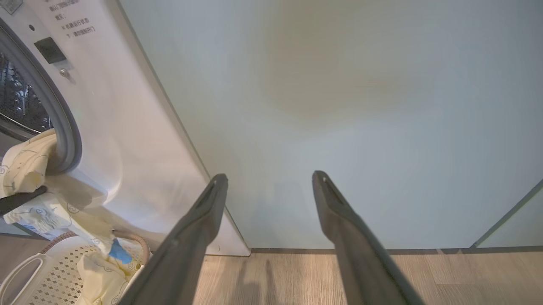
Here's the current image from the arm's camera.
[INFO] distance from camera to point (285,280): 0.445 m
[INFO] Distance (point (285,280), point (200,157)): 0.354 m
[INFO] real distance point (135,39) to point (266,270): 0.479 m
